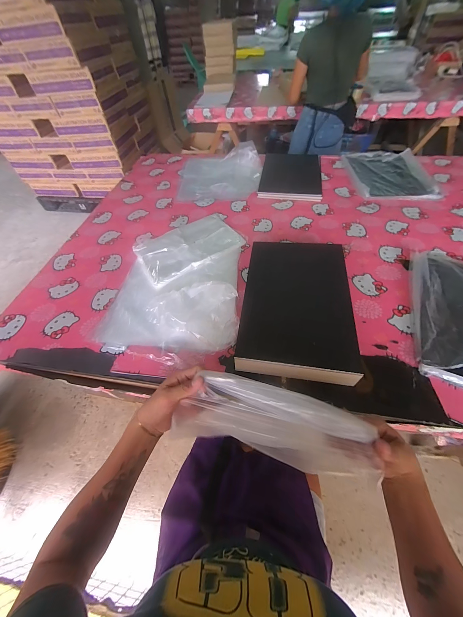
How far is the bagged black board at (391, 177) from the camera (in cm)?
96.7
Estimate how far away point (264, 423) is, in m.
0.282
